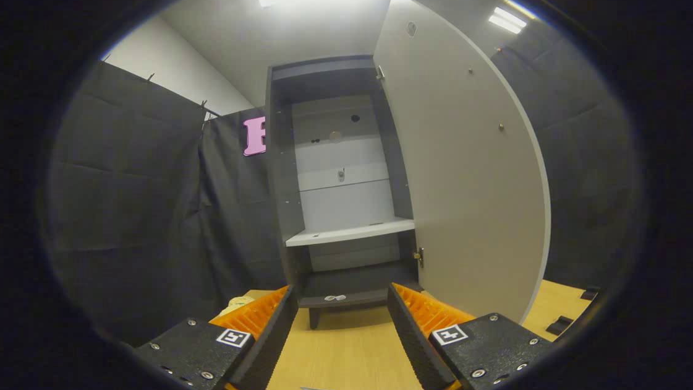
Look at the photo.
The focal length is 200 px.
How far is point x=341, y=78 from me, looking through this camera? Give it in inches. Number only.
24.0
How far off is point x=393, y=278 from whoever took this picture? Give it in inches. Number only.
21.1
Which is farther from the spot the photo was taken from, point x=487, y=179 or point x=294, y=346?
point x=294, y=346
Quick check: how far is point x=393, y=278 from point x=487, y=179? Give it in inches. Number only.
17.3
